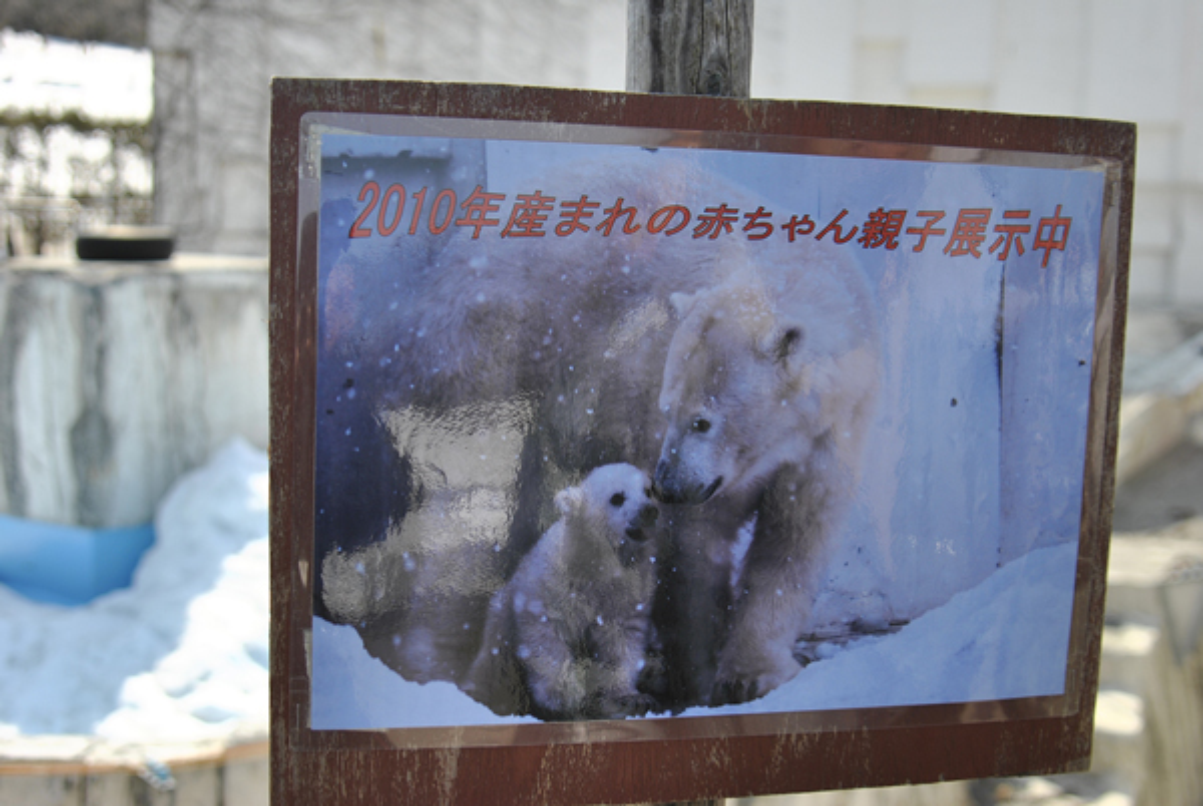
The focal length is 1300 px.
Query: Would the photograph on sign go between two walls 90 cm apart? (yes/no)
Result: Yes
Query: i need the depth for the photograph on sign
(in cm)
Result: ~67.5 cm
